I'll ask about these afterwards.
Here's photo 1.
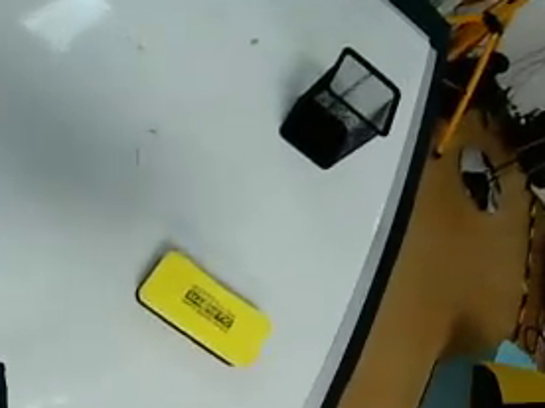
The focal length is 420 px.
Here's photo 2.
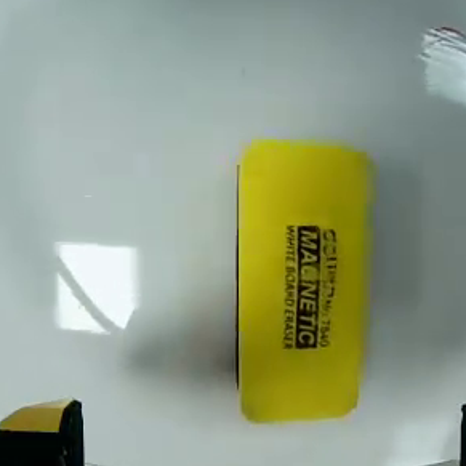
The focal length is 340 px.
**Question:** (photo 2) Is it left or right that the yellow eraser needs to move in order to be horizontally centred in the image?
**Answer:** left

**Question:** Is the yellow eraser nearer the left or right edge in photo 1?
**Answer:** left

